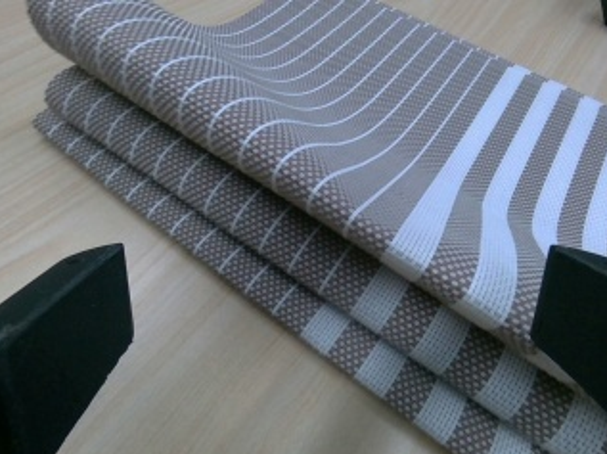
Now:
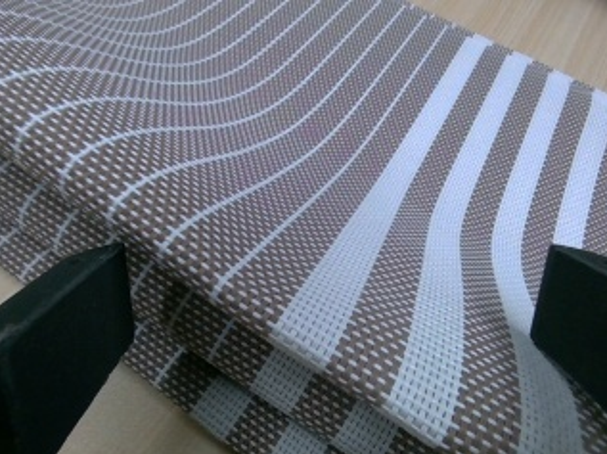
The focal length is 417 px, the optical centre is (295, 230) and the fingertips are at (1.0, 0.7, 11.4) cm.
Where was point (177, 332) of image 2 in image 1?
[297, 268]
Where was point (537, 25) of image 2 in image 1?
[570, 58]
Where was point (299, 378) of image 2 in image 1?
[393, 296]
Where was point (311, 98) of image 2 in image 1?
[380, 112]
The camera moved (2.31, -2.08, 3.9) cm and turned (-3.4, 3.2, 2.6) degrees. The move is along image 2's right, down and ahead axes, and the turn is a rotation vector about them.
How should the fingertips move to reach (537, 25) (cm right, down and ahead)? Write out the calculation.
Same point in image 1: (570, 58)
Lens distortion: small
Without the rotation = (570, 58) rotated by (3.4, -3.2, -2.6) degrees = (536, 23)
Parallax in y = 23 - 25 = -2 px, too small to triangulate
Depth ≈ 24.4 cm
Right of the camera ≈ 14.3 cm
Down from the camera ≈ -12.1 cm
Offset = (right, down, depth) - fingertips = (14.3, -12.1, 24.4) - (1.0, 0.7, 11.4) = (13.3, -12.8, 13.0) cm
Between the fingers? no
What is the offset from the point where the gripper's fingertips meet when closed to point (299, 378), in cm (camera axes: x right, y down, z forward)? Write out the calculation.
Same point in image 1: (393, 296)
Lens distortion: small
Without the rotation = (393, 296) rotated by (3.4, -3.2, -2.6) degrees = (370, 266)
Parallax in y = 266 - 378 = -112 px
Pixels from centre = 266 - 230 = 36 px
Depth = (focal length × move down - pixels from centre × move ahead) / parallax = (417 × (-2.08) - 36 × 3.9) / (-112) = (-867.36 - 140.4) / (-112) = -1007.76 / (-112) = 9.0 cm
Right of the camera = (x - centre x) × depth / focal length = (299 - 295) × 9.0 / 417 = 0.1 cm
Down from the camera = (y - centre y) × depth / focal length = (378 - 230) × 9.0 / 417 = 3.2 cm
Offset = (right, down, depth) - fingertips = (0.1, 3.2, 9.0) - (1.0, 0.7, 11.4) = (-0.9, 2.5, -2.4) cm
Between the fingers? maybe
